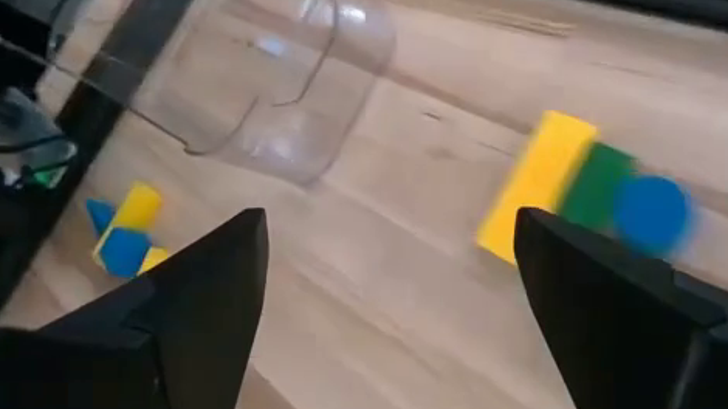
Along the gripper's pointing direction, the far-middle group at pixel (589, 186) lies ahead of the fingertips by 15 centimetres.
The sideways correction needed to align the end effector with the far-middle group at pixel (589, 186) is 12 centimetres right.
